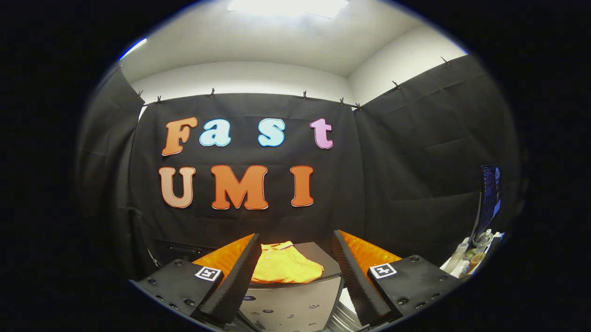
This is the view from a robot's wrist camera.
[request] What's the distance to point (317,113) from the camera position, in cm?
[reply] ~151.3cm
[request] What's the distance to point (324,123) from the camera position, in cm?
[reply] ~148.5cm
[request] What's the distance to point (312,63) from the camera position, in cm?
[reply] ~254.5cm
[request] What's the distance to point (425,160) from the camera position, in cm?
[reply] ~83.4cm
